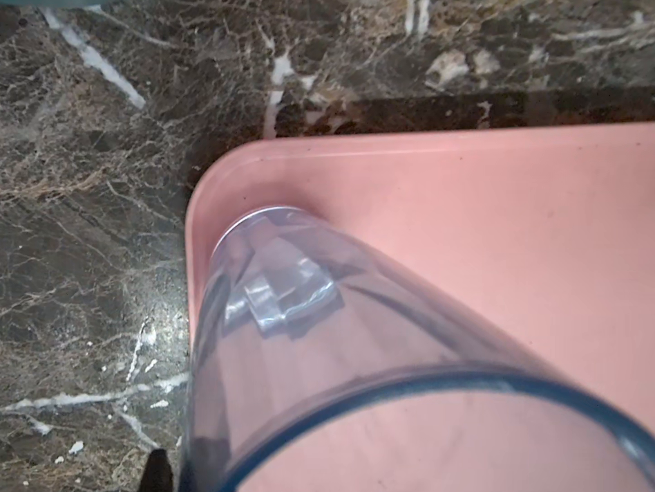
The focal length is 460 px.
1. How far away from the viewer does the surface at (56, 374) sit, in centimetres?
I'd say 20.2 cm.
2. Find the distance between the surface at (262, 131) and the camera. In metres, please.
0.193 m or so.
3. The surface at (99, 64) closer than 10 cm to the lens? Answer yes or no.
no
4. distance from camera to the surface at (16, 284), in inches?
I'd estimate 7.2 in.
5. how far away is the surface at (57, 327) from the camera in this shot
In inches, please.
The depth is 7.7 in.
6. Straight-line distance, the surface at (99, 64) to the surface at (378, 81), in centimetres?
Looks like 11.4 cm.
